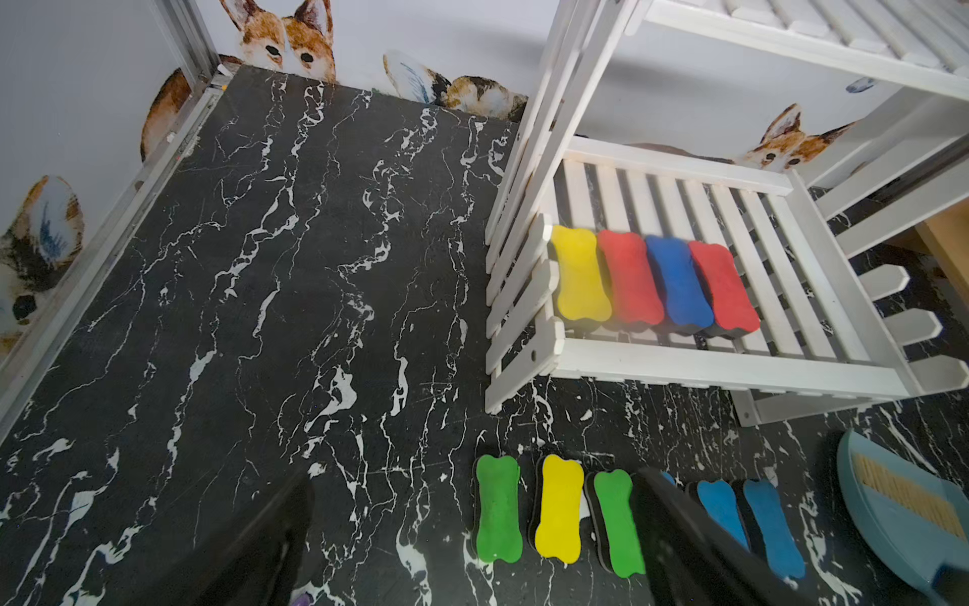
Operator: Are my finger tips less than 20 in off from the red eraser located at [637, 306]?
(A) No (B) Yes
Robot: B
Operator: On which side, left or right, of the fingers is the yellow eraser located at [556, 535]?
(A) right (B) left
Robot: A
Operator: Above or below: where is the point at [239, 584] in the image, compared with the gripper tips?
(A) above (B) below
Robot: B
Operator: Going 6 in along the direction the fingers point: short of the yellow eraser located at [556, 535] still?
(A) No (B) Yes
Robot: A
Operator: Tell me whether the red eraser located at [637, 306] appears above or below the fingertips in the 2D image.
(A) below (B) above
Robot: B
